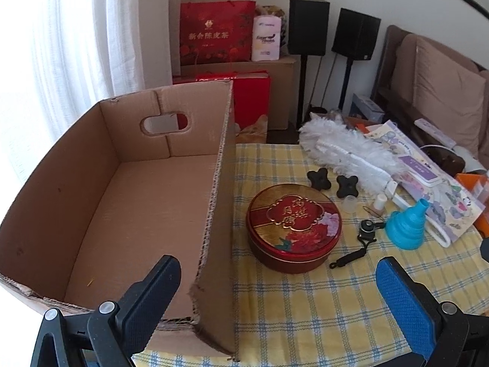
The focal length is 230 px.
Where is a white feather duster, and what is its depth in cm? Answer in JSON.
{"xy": [351, 151], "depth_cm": 38.5}
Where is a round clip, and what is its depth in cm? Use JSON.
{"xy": [367, 229], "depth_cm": 31.5}
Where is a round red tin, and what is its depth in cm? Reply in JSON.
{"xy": [293, 226], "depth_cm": 25.3}
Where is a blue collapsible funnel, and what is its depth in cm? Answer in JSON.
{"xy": [410, 224], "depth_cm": 28.6}
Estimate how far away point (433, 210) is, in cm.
34.1
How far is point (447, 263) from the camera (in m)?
0.277
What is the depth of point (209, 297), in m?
0.124
